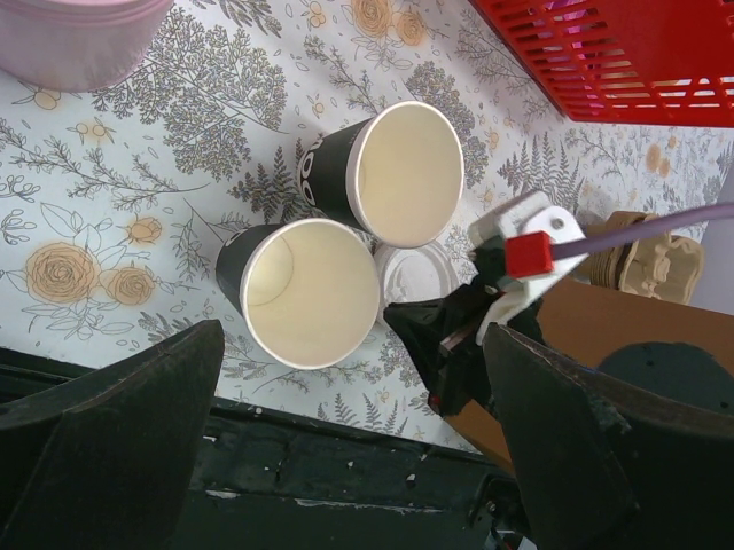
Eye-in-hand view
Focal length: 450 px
Side offset from my fingertips to the white lid at x=414, y=274? (Unit: mm) A rough figure will do. Spell it out.
Right by fifty-two millimetres.
Give the straight-line distance between the pink cup and the tool tip. (Unit: mm) A rough figure will do. Spell it out.
One hundred sixty-six millimetres.
find the forward offset of the white lid at x=414, y=274 from the fingertips along the tool axis
(Unit: mm) A rough figure will do. Spell it out.
One hundred eighty-five millimetres.
